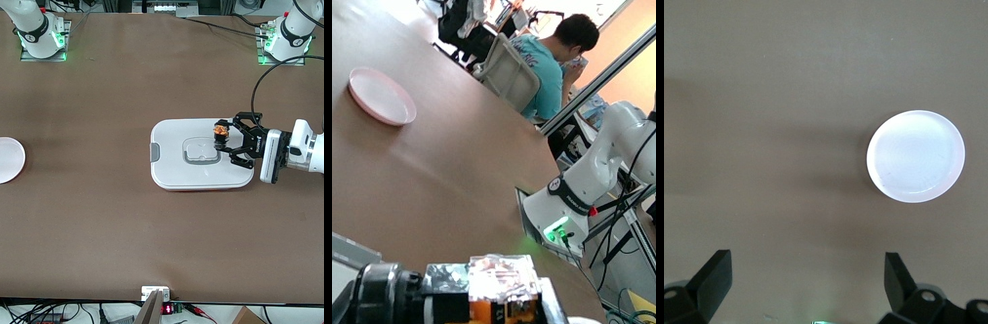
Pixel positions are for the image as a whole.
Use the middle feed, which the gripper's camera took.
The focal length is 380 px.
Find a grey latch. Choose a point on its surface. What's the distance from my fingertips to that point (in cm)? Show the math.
Where the fingertips would meet: pixel (450, 294), depth ≈ 16.4 cm
Grey latch: pixel (349, 250), depth ≈ 22.6 cm
Ahead = object depth − fingertip depth = 22.6 − 16.4 = 6.2 cm
Right of the fingertips ≈ -6.4 cm
Down from the fingertips ≈ -0.3 cm
Distance = √(ahead² + right² + down²) = √(6.2² + (-6.4)² + (-0.3)²) = 8.9 cm
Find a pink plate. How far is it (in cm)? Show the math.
Location: (382, 94)
Edge pixels: (350, 74), (412, 121)
Span in the image = √((412 − 350)² + (121 − 74)²) = 78 px
Actual span ≈ 18.7 cm
Distance from the camera = focal length × actual span / span in the image = 380 × 18.7 / 78 = 91.1 cm
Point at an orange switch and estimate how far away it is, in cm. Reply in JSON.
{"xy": [472, 315], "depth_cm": 12.5}
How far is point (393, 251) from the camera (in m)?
0.636
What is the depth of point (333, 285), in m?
0.343
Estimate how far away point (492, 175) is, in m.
1.094
